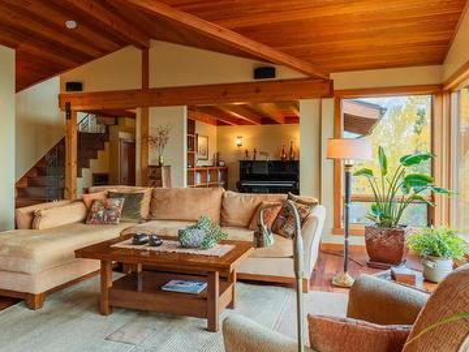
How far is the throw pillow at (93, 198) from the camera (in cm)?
452.9
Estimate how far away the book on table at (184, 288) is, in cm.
286.9
